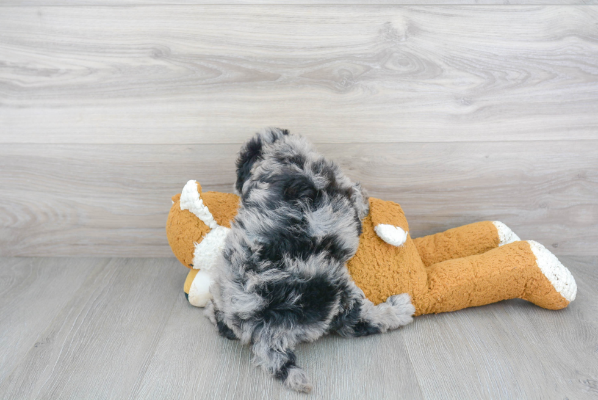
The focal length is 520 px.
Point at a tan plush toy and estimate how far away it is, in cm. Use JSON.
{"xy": [392, 257], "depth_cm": 66.0}
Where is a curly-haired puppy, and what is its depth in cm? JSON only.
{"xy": [293, 256], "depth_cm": 57.5}
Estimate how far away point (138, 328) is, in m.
0.667
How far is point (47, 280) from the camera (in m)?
0.781
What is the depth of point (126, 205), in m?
0.809
